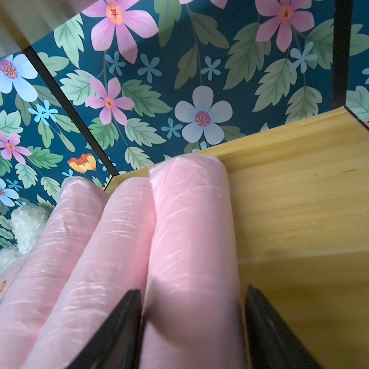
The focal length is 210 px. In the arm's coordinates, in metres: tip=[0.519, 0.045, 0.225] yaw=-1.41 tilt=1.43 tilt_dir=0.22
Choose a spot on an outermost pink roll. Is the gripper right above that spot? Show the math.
Outermost pink roll: at (188, 225)
Going straight down, the gripper lands at: (197, 302)
Gap right in the image ~ 0.000 m
Gap up in the image ~ 0.032 m
Image right, in the arm's axes = (cos(yaw), sin(yaw)) = (cos(-1.41), sin(-1.41)) = (0.160, -0.987)
Image up, in the arm's axes = (-sin(yaw), cos(yaw)) = (0.987, 0.160)
Move = gap right * image right + gap up * image up = 0.000 * (0.160, -0.987) + 0.032 * (0.987, 0.160) = (0.032, 0.005) m
New position = tip + move = (0.519, 0.045) + (0.032, 0.005) = (0.551, 0.050) m
Distance to move = sqrt(0.032**2 + 0.005**2) = 0.032 m
Lined up (within 0.02 m)? 0.032 >= 0.02, so no
